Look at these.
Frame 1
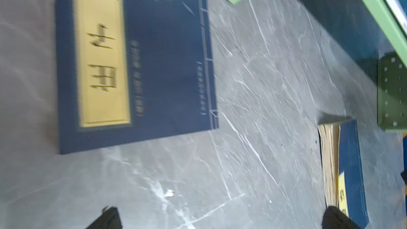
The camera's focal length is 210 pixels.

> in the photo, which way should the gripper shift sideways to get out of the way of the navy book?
Right
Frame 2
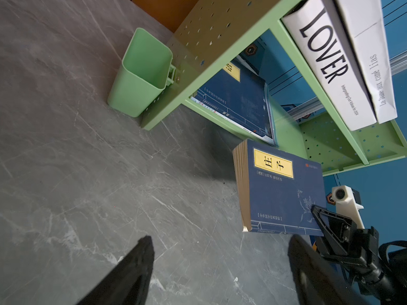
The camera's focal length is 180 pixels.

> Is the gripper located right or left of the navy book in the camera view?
Left
